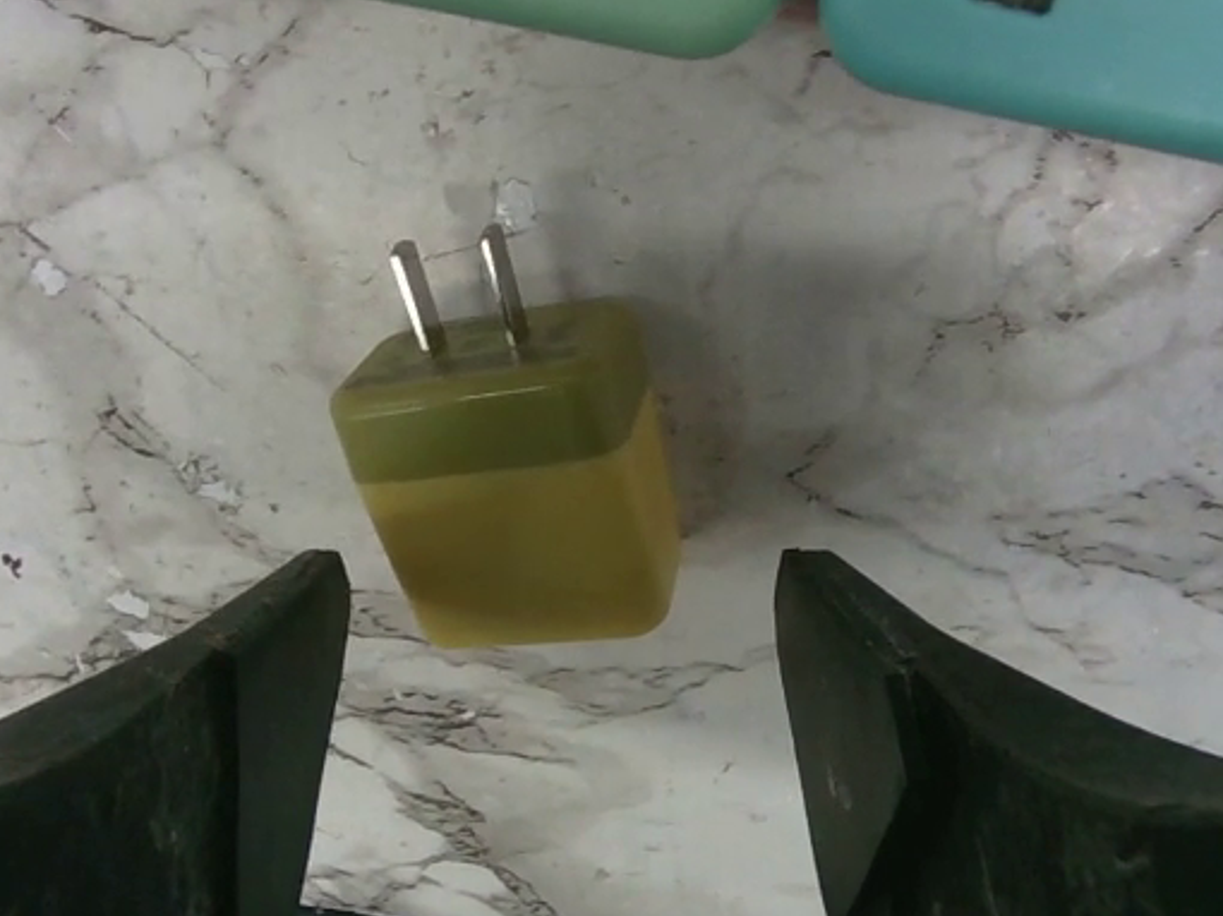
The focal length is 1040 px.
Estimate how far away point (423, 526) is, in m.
0.148
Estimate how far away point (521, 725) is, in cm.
19.9
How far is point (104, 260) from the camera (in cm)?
16.8
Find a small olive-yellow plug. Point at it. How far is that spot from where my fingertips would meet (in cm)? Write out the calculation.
Where the fingertips would meet: at (564, 572), depth ≈ 14.9 cm
Small olive-yellow plug: at (495, 411), depth ≈ 13.7 cm
Forward = object depth - fingertip depth = 13.7 - 14.9 = -1.2 cm
Right of the fingertips ≈ -0.8 cm
Down from the fingertips ≈ -2.3 cm
Straight-line distance = sqrt(forward^2 + right^2 + down^2) = sqrt((-1.2)^2 + (-0.8)^2 + (-2.3)^2) = 2.7 cm
